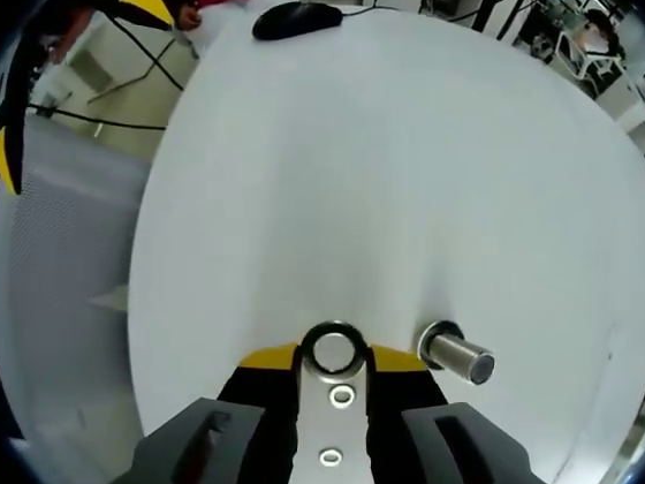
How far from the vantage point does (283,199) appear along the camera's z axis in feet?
0.570

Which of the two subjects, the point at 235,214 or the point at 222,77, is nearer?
the point at 235,214

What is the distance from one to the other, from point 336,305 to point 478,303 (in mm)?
107

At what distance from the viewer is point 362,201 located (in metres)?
0.170

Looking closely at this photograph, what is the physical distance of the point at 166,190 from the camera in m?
0.183

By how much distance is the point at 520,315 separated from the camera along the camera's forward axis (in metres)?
0.147

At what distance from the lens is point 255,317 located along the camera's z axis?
160 mm

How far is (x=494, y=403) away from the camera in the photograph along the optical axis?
134 millimetres

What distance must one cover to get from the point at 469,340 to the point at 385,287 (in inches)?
3.16

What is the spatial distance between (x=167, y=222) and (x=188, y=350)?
0.107m

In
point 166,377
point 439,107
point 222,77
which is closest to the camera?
point 166,377

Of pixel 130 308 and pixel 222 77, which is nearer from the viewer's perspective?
pixel 130 308

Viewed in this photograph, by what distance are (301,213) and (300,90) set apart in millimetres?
121

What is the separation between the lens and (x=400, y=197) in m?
0.169

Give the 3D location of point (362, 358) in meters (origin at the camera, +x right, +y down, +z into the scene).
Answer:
(0.021, 0.062, 0.118)

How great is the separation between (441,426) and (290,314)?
4.92 inches

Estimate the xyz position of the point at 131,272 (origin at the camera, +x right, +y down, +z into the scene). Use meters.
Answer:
(-0.173, 0.028, 0.171)

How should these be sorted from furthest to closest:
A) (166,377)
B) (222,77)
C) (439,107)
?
1. (222,77)
2. (439,107)
3. (166,377)

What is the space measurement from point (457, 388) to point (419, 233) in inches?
4.94

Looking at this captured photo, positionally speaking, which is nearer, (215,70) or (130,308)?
(130,308)

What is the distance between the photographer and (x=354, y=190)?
172mm

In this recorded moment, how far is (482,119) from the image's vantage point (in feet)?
0.589

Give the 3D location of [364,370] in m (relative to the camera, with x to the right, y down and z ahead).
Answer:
(0.029, 0.088, 0.149)
